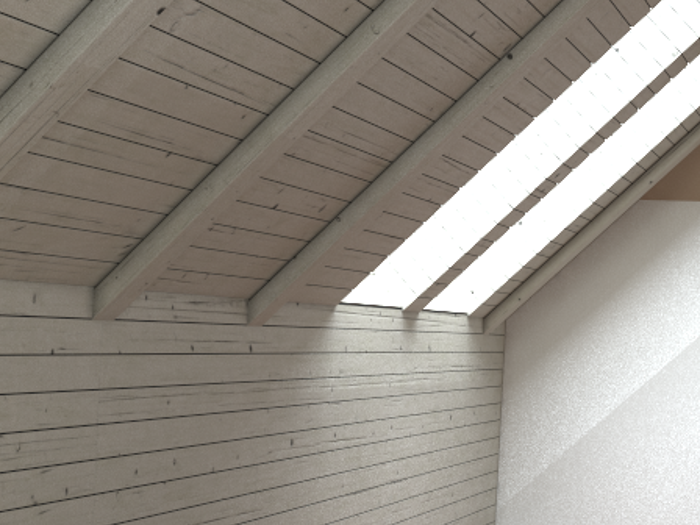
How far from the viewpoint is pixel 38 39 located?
175 cm

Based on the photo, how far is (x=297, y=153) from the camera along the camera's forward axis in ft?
8.33

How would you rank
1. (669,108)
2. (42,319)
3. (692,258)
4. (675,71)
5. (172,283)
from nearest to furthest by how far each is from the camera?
(42,319)
(172,283)
(675,71)
(669,108)
(692,258)

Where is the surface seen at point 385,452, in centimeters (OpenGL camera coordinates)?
(10, -53, -380)

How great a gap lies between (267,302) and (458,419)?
1609 millimetres

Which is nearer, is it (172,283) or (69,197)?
(69,197)

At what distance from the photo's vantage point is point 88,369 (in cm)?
242

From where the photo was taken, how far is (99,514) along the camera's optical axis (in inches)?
96.9

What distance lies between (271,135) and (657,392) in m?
2.75

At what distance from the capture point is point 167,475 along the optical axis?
2684mm

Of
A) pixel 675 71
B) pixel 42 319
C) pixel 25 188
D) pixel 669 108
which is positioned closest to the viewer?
pixel 25 188

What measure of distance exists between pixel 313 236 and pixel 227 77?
2.75 ft

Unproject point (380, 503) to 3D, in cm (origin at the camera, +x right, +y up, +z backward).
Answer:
(8, -67, -378)

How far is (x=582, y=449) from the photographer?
15.7ft

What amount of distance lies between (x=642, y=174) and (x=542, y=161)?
2.79ft

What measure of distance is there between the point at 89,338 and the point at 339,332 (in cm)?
113

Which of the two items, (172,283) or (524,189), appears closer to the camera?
(172,283)

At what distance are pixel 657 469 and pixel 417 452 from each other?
109 cm

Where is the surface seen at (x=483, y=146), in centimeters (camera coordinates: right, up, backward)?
(31, 27, -319)

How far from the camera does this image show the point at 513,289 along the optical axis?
4.61 metres

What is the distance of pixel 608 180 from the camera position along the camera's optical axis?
433cm

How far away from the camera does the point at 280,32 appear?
213cm

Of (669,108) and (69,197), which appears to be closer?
(69,197)
